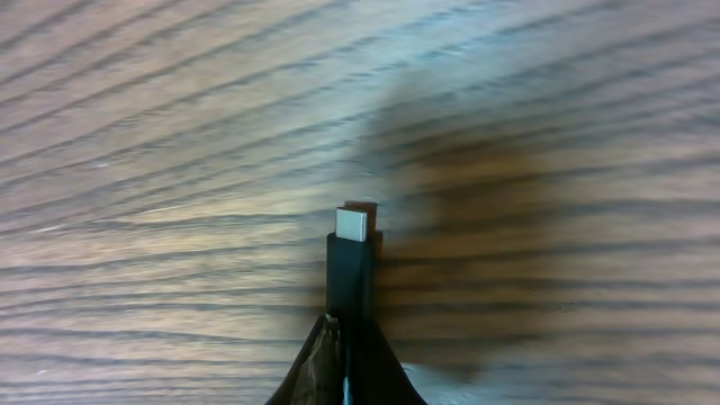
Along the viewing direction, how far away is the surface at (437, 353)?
9.5 cm.
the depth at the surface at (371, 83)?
8.8 cm.
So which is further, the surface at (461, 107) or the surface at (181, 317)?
The surface at (181, 317).
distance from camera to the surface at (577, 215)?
8.3 cm.
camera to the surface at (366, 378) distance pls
6.2 cm.
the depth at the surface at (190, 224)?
10.4 cm.
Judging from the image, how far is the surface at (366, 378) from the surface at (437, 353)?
3.9 cm.
